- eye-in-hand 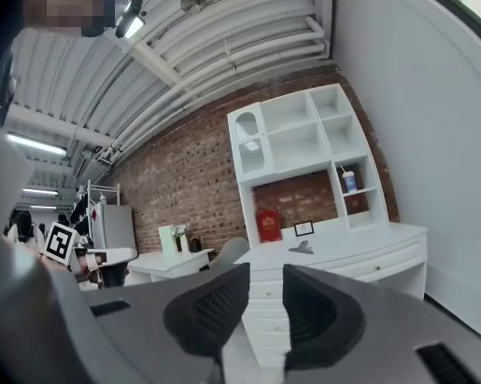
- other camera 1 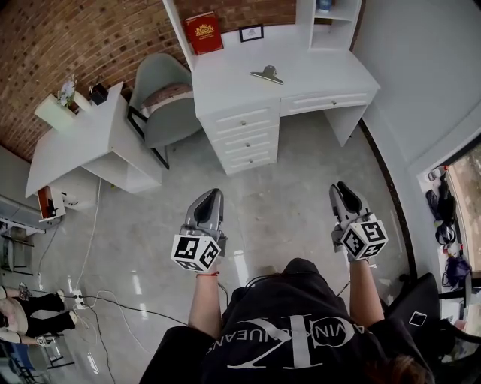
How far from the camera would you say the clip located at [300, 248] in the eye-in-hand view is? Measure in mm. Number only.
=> 678
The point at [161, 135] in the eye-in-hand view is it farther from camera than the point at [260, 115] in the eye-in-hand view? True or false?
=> True.
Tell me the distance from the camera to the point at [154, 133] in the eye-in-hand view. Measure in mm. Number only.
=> 2157
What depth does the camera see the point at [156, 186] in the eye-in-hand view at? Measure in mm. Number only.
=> 1976
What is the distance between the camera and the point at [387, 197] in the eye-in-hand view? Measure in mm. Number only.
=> 851
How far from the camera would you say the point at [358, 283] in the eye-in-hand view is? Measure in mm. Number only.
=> 53
